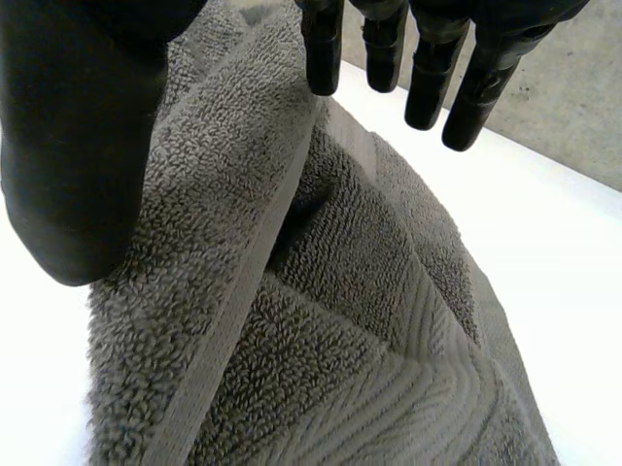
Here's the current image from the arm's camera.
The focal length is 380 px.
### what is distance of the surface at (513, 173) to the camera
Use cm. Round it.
53

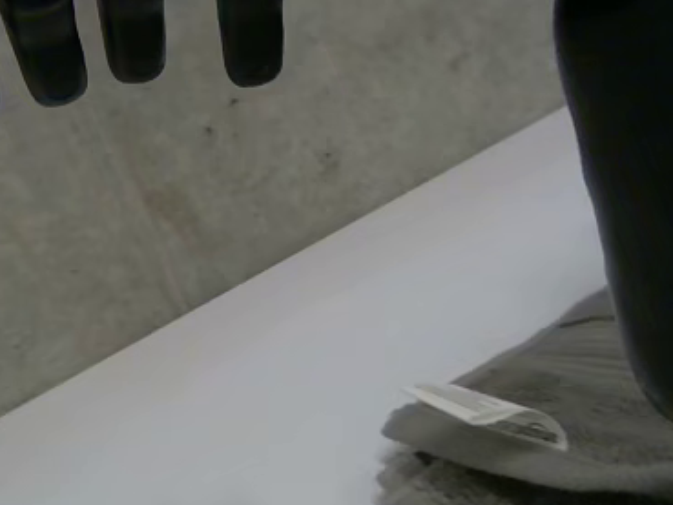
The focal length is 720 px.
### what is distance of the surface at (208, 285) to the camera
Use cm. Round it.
71

